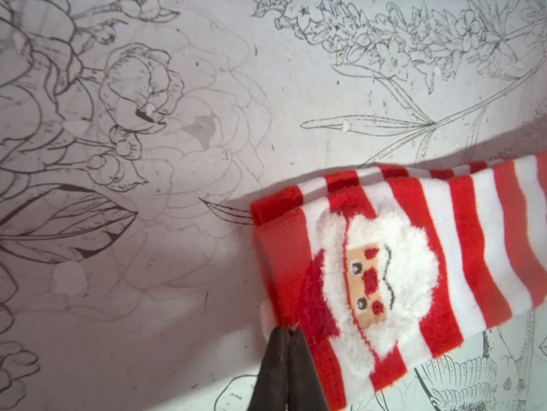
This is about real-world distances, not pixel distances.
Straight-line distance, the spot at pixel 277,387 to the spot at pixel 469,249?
5.0in
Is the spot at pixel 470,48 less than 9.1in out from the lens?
Yes
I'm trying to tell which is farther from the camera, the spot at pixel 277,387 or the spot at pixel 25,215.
The spot at pixel 25,215
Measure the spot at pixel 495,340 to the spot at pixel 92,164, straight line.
9.6in
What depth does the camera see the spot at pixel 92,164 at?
3.9in
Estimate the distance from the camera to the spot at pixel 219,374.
4.6in
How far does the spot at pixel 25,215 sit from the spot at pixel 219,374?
3.7in
